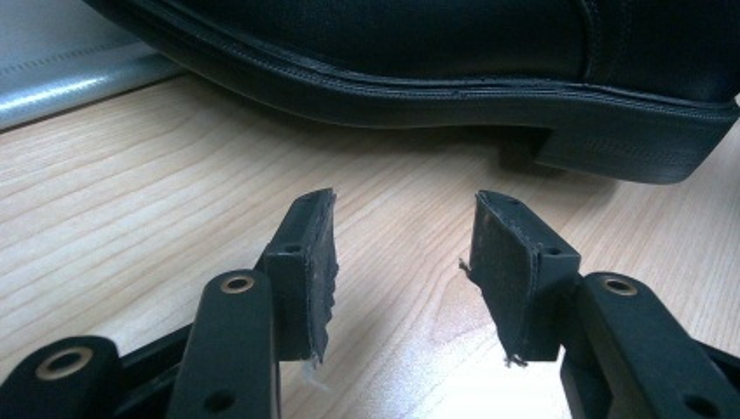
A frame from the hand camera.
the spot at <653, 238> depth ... 19.2 centimetres
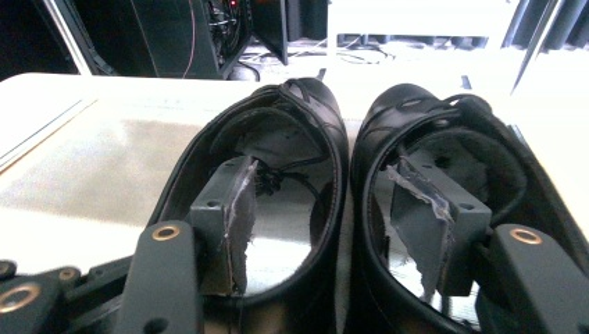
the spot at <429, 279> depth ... 8.2 centimetres
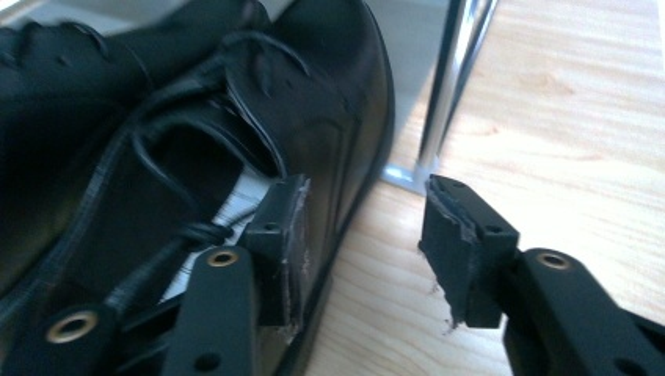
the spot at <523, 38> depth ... 29.9 centimetres
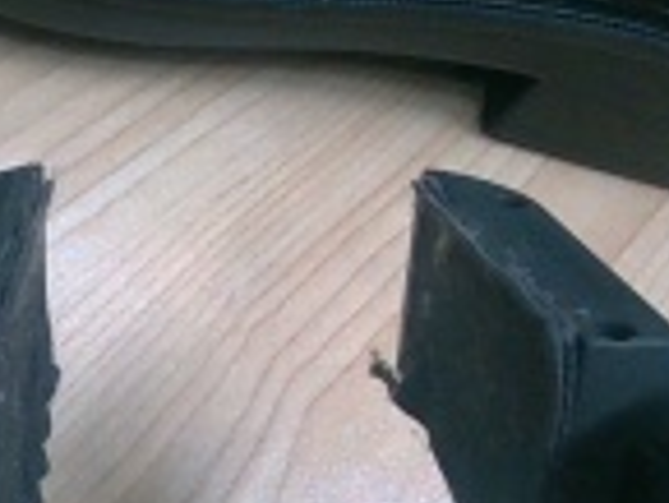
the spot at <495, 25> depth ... 16.4 centimetres
